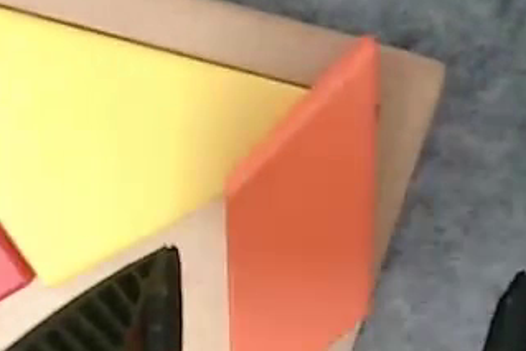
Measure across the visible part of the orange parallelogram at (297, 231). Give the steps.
True size ≈ 2.2 cm
Opposite edges: (228, 230), (373, 234)
Apparent size = sqrt((373 - 228)^2 + (234 - 230)^2) = 145 px
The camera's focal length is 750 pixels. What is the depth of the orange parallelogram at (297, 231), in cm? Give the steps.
Depth = focal length * true size / apparent size = 750 * 2.2 / 145 = 11.4 cm
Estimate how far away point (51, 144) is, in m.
0.13
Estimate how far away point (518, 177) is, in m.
0.14
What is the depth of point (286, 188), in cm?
11.4
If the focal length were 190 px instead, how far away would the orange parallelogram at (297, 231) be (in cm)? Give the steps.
Depth = focal length * true size / apparent size = 190 * 2.2 / 145 = 2.9 cm
